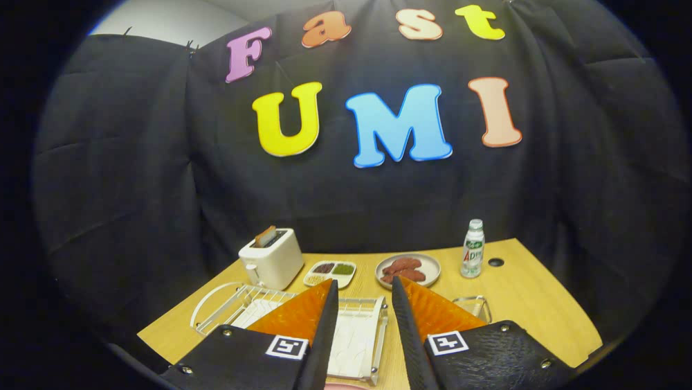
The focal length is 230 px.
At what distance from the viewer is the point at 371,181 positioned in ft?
2.562

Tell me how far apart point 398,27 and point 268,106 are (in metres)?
0.633

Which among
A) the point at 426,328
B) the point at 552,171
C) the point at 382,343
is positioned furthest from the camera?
the point at 552,171

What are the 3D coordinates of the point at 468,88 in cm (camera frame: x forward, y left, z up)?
(62.7, -42.2, 43.1)

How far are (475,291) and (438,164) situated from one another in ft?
1.575

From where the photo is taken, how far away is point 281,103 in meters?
0.794

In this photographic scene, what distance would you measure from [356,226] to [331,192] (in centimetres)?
17.0

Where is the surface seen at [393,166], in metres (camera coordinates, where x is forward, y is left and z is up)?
(0.753, -0.160, 0.111)

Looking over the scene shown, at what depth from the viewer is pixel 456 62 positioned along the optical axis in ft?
2.008

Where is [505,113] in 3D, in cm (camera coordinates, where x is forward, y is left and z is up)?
(61.1, -56.0, 33.2)

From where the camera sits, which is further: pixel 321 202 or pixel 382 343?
pixel 321 202

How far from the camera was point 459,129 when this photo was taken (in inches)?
26.39

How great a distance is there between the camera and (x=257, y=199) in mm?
902

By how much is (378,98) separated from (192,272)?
3.853 feet

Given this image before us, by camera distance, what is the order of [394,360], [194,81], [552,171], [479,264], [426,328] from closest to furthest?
[426,328], [394,360], [479,264], [552,171], [194,81]

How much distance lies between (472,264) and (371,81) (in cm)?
75.3

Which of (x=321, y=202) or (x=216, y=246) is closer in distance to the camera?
(x=321, y=202)

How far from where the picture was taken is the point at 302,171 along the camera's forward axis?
830mm

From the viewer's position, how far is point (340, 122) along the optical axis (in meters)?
0.763

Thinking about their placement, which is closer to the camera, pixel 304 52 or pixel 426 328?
pixel 426 328

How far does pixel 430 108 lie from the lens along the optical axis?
0.680 meters

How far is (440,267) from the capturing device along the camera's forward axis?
1.946 ft

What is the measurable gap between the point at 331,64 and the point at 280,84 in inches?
8.73
